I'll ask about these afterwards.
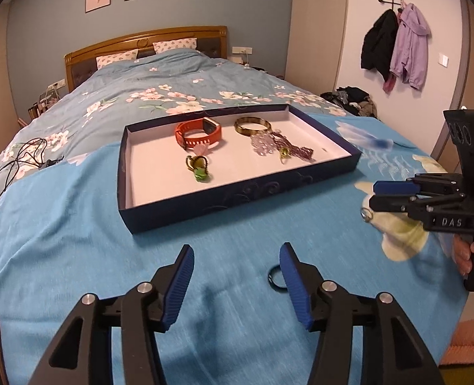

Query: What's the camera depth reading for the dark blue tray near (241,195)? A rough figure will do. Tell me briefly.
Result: Maybe 0.19 m.
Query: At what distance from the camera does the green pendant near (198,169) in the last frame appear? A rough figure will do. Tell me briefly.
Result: 0.22 m, roughly.
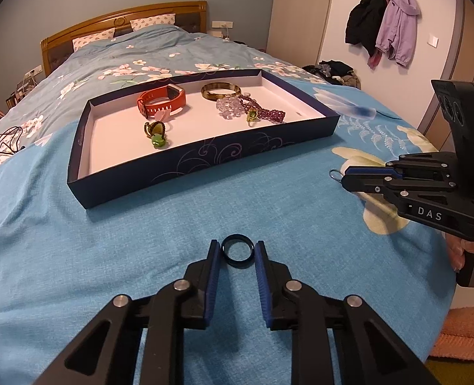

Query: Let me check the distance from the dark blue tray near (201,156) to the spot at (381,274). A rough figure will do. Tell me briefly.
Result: Estimated: 0.18 m.
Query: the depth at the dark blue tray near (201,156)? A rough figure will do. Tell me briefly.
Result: Estimated at 0.16 m.
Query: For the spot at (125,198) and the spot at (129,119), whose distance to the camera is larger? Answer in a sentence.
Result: It would be the spot at (129,119).
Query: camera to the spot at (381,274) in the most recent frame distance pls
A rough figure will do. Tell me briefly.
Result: About 0.12 m.
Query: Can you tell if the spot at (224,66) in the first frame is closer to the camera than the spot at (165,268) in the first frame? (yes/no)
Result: No.
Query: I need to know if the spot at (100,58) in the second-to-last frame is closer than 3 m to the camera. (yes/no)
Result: Yes.
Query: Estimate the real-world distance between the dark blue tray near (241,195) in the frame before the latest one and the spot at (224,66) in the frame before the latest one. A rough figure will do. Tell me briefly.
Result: Straight line: 1.64 m.
